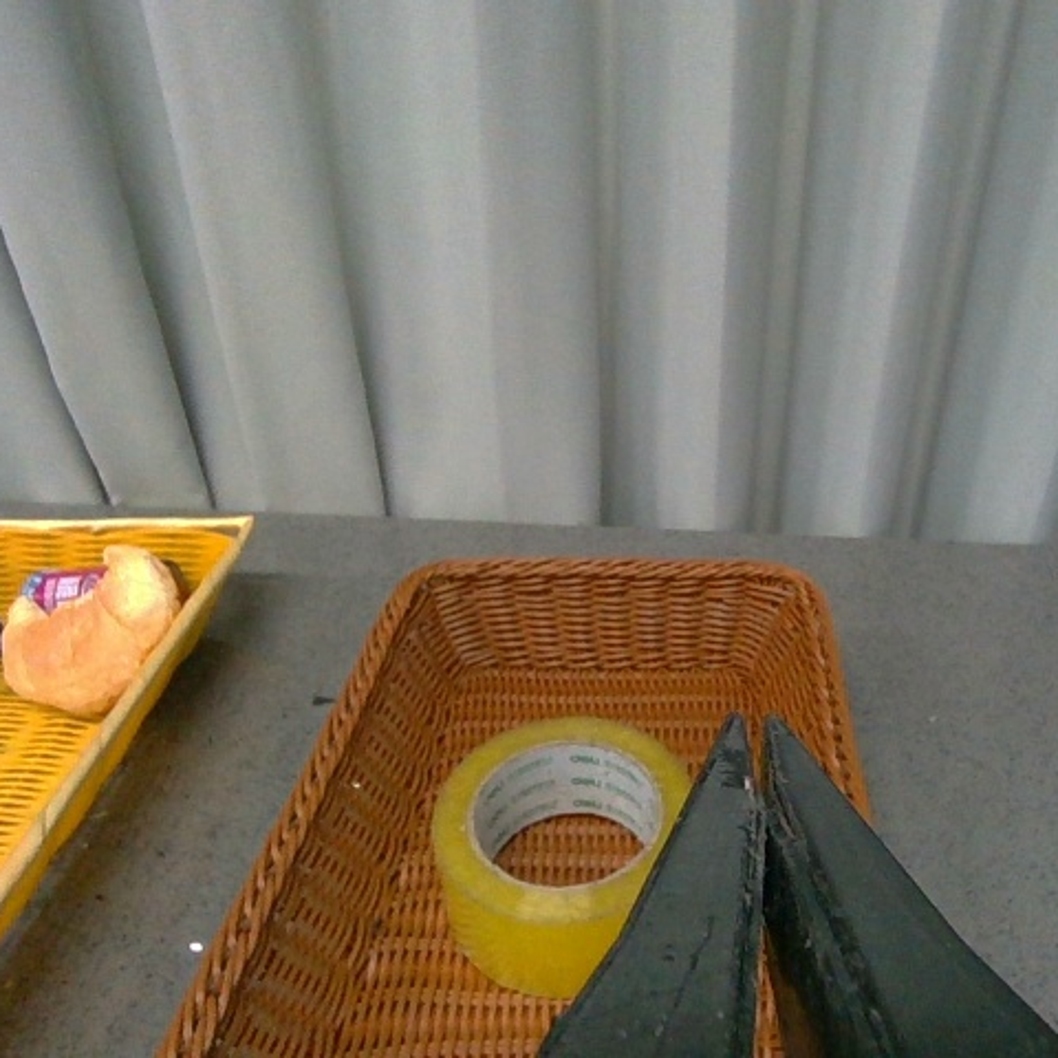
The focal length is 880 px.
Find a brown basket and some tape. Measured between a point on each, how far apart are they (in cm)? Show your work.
Brown basket: at (331, 957), depth ≈ 35.2 cm
Tape: at (536, 937), depth ≈ 32.5 cm
Difference across the image ≈ 8.9 cm
Depth difference = 35.2 - 32.5 = 2.7 cm
Distance = sqrt(difference across the image^2 + depth difference^2) = sqrt(8.9^2 + 2.7^2) = 9.3 cm
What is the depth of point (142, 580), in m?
0.488
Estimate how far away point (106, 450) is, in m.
0.665
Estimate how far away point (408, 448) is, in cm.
67.1
